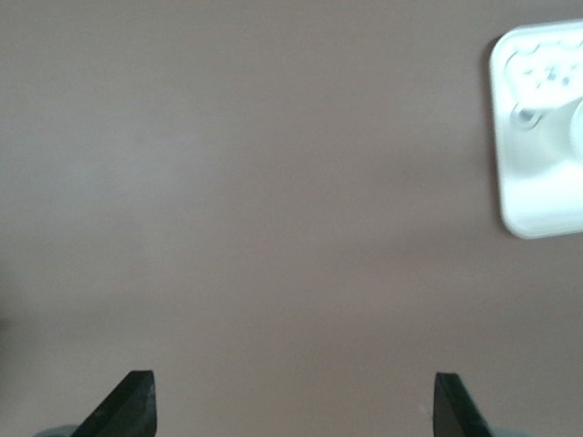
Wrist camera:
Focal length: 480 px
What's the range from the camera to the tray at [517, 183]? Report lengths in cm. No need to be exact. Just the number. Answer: 50
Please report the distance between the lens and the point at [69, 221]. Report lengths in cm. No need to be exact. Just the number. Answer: 52
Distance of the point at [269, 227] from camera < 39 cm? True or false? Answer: False
